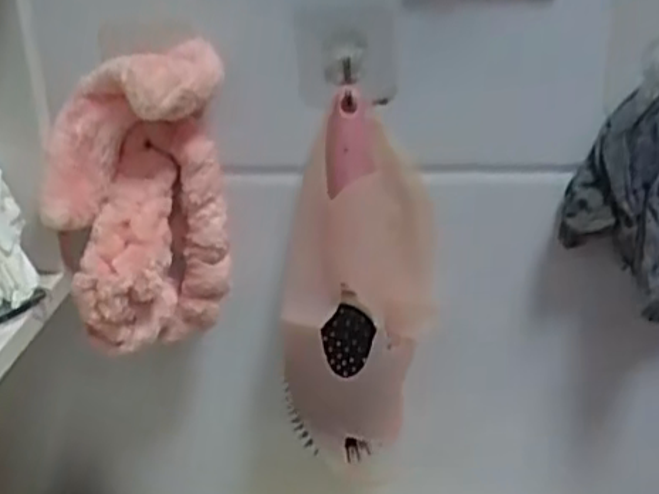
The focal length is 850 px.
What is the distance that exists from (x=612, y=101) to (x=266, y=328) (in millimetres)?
281

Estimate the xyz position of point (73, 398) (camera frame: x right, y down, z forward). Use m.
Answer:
(-0.195, 0.115, 0.643)

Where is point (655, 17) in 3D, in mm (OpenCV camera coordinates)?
(180, -127, 473)

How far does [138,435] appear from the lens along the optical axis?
0.665m

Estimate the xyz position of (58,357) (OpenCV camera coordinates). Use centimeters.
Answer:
(-19.9, 8.1, 62.2)

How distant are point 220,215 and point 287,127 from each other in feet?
0.303

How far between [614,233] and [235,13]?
0.262m

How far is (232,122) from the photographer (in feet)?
1.852

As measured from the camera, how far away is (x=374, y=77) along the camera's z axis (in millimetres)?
544

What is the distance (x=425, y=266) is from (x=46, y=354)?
284mm

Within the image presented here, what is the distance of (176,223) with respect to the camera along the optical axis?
0.516 m

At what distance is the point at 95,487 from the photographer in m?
0.675

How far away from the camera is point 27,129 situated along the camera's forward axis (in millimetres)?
474

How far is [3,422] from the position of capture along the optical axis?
639mm

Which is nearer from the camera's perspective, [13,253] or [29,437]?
[13,253]

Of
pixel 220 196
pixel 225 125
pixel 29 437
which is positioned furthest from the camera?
pixel 29 437

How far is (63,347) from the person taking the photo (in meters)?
0.618

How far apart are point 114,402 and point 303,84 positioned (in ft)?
0.998

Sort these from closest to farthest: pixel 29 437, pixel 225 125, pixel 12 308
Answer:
pixel 12 308
pixel 225 125
pixel 29 437

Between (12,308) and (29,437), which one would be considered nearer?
(12,308)

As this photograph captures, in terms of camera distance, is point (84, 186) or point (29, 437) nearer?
point (84, 186)

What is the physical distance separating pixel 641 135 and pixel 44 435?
475mm

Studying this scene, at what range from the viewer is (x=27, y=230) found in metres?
0.480
